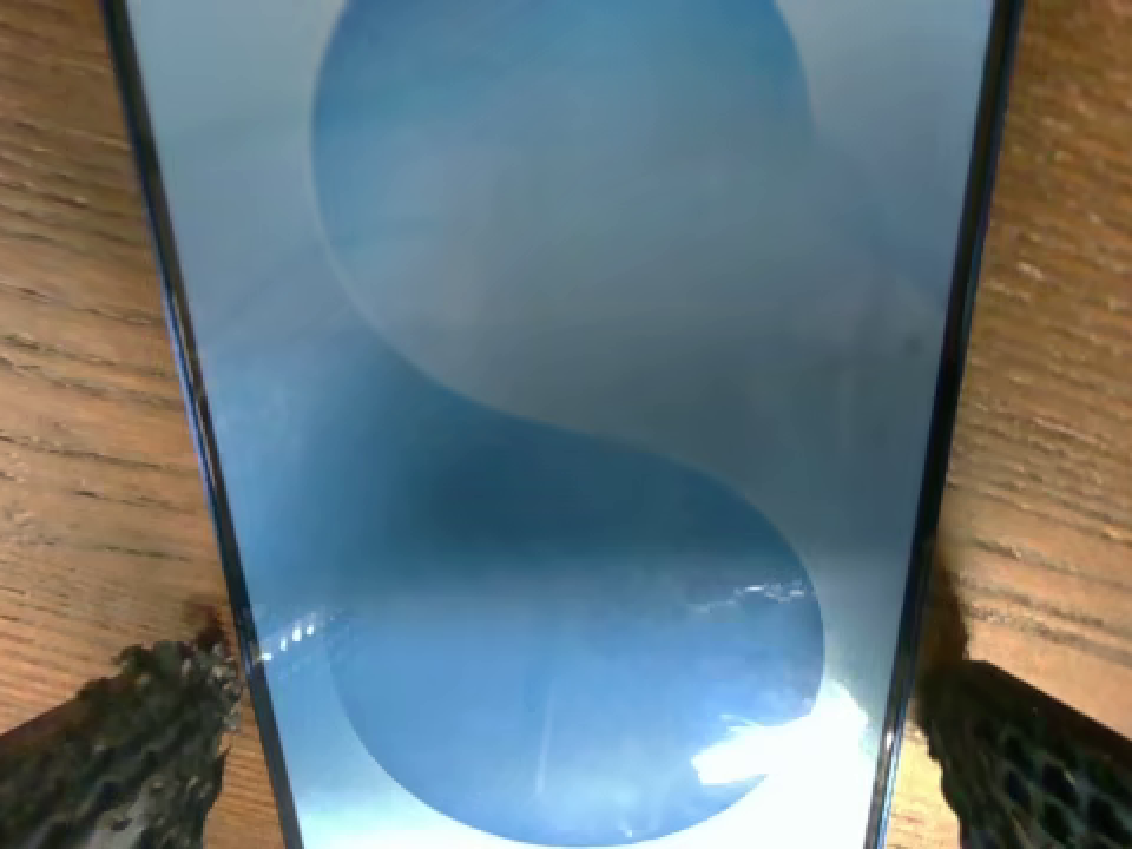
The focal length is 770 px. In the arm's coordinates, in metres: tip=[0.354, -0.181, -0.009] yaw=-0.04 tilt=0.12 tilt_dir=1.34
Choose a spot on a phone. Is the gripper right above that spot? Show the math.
Phone: pixel (571, 232)
Spot straight below the gripper: (588, 696)
Offset right in the picture ≈ -0.002 m
Offset up in the picture ≈ 0.057 m
Picture right, in the arm's axes = (cos(yaw), sin(yaw)) = (cos(-0.04), sin(-0.04)) = (0.999, -0.040)
Picture up, in the arm's axes = (-sin(yaw), cos(yaw)) = (0.040, 0.999)
Move = offset right × picture right + offset up × picture up = -0.002 × (0.999, -0.040) + 0.057 × (0.040, 0.999) = (0.000, 0.057) m
New position = tip + move = (0.354, -0.181) + (0.000, 0.057) = (0.354, -0.124) m
Distance to move = √(0.000² + 0.057²) = 0.057 m
Lined up (within 0.02 m)? 0.057 ≥ 0.02, so no
